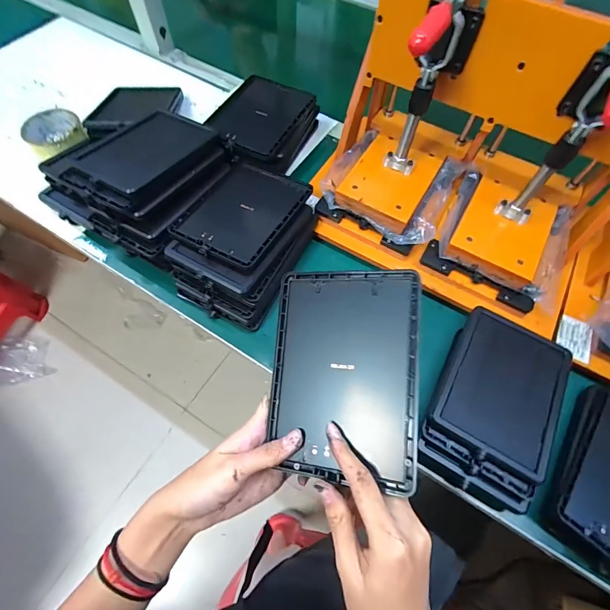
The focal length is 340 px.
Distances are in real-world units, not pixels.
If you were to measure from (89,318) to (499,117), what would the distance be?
1321mm

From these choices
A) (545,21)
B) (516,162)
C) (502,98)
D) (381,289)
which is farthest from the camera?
(516,162)

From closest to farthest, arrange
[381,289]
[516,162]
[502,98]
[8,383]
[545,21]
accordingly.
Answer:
[381,289] < [545,21] < [502,98] < [516,162] < [8,383]

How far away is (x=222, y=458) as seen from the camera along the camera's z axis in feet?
0.86

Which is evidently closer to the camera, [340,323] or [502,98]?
[340,323]

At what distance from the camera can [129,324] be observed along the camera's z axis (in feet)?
4.03

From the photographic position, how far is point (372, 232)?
45.9cm

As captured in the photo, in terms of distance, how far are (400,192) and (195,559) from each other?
3.340 ft

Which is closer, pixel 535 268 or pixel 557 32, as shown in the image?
pixel 557 32

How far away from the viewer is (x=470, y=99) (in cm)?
39.7

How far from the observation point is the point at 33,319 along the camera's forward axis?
1.23 metres

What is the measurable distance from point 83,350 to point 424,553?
1.29 meters

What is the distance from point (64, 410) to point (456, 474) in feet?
4.26

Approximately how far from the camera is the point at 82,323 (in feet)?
4.00

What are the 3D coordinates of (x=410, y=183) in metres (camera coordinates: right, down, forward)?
(0.143, -0.164, 0.463)

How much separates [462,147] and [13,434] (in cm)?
146.3

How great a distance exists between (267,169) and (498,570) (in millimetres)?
1173

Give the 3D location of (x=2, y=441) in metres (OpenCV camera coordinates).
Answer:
(-0.957, 0.433, 1.088)

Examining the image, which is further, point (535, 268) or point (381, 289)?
point (535, 268)

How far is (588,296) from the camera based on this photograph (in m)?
0.45

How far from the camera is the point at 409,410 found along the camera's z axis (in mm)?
254

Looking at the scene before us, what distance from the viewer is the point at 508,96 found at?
0.38 meters

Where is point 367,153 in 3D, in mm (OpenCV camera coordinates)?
(89, -214, 485)
